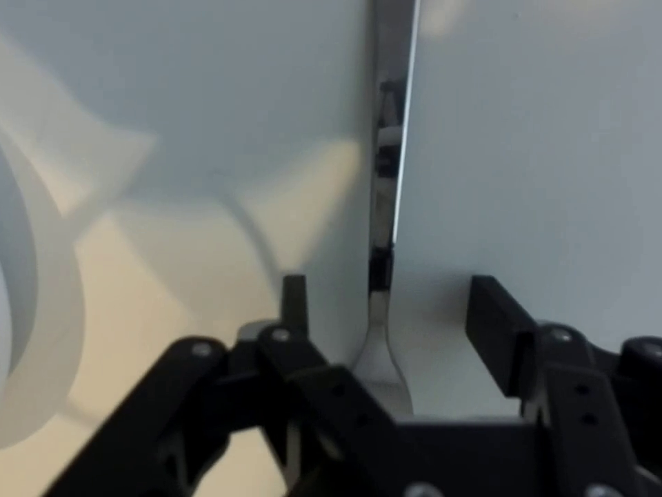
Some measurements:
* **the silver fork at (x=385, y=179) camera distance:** 168 millimetres.
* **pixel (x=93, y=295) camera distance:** 199 millimetres.
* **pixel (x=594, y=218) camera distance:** 166 millimetres.
